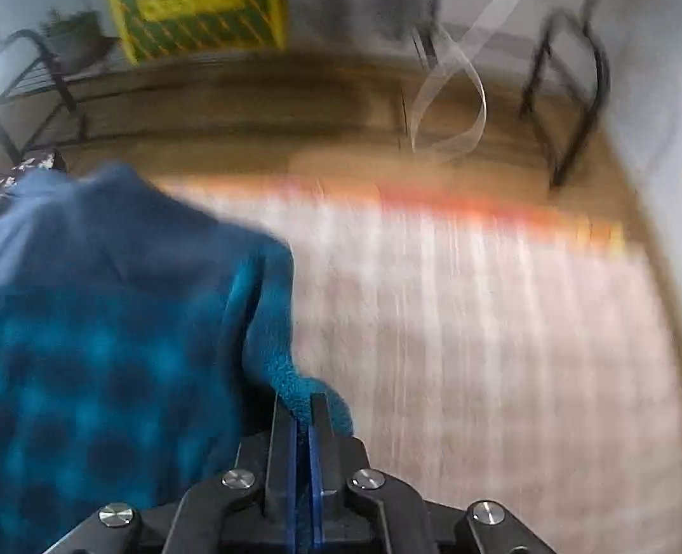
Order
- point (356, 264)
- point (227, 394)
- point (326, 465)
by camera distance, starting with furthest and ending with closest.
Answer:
point (356, 264) → point (227, 394) → point (326, 465)

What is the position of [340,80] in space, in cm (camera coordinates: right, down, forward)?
(1.1, -56.3, 102.6)

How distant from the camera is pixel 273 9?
23.58 inches

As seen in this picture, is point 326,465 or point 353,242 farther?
point 353,242

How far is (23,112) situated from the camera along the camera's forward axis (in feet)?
3.203

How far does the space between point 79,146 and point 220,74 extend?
0.466 metres

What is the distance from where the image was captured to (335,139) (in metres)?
0.900

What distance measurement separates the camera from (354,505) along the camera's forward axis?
0.239ft

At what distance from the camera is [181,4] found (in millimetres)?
558

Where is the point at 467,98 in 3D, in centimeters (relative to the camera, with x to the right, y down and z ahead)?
(38.1, -51.8, 102.1)

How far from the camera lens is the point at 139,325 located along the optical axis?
26.1 cm

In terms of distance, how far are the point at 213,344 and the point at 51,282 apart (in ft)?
0.558

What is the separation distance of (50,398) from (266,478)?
0.828 feet

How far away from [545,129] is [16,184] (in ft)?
4.000

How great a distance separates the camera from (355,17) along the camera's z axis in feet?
1.663

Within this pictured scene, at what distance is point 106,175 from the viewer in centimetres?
31.8

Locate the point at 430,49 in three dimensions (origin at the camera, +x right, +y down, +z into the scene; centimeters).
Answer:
(20.0, -47.7, 71.1)

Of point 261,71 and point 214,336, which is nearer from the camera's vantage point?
point 214,336

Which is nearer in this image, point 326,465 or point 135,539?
point 135,539

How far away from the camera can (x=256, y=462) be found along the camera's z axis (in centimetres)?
8.5

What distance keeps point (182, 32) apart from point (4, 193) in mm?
484

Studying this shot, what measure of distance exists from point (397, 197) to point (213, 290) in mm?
192

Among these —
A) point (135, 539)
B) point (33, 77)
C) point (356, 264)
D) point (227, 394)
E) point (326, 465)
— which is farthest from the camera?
point (33, 77)
